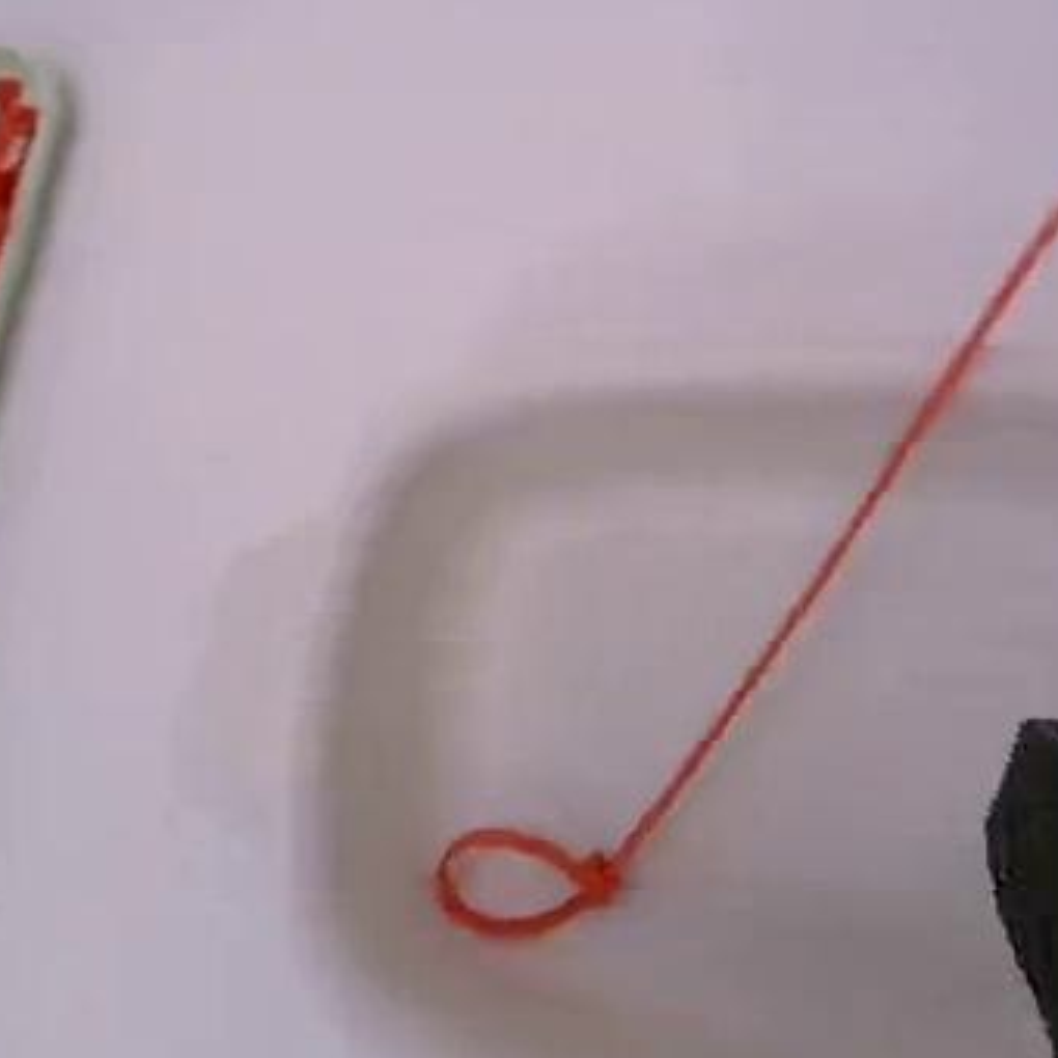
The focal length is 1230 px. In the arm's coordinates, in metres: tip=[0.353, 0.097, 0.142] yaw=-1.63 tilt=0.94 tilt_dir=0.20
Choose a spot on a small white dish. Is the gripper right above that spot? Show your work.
Small white dish: pixel (378, 623)
Going straight down, the gripper lands at: (708, 884)
Offset right in the picture: about -0.060 m
Offset up in the picture: about 0.052 m
Picture right, in the arm's axes = (cos(yaw), sin(yaw)) = (cos(-1.63), sin(-1.63)) = (-0.059, -0.998)
Picture up, in the arm's axes = (-sin(yaw), cos(yaw)) = (0.998, -0.059)
Move = offset right * picture right + offset up * picture up = -0.060 * (-0.059, -0.998) + 0.052 * (0.998, -0.059) = (0.055, 0.057) m
Target = tip + move = (0.353, 0.097) + (0.055, 0.057) = (0.408, 0.154) m
Distance to move = sqrt(0.055^2 + 0.057^2) = 0.079 m
Lined up (within 0.02 m)? 0.079 >= 0.02, so no
